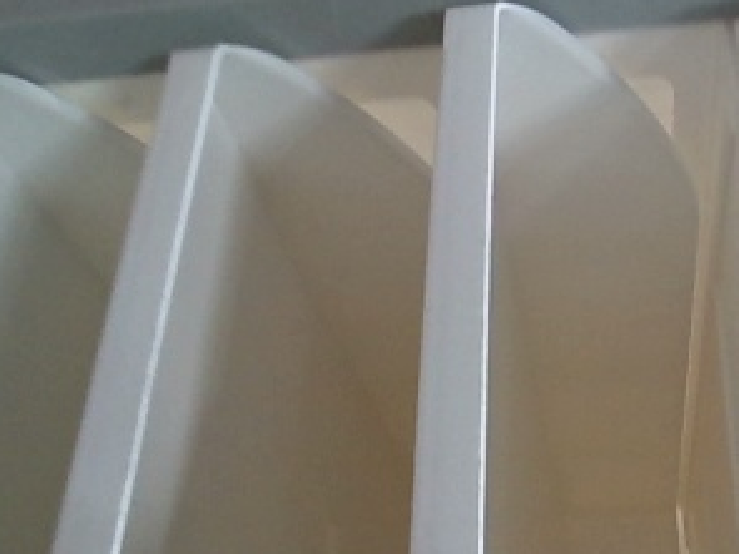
the spot at x=121, y=111 depth from viewpoint ... 26 cm
depth to the spot at x=126, y=495 ... 18 cm
deeper of the spot at x=311, y=129 and the spot at x=86, y=429 ... the spot at x=311, y=129
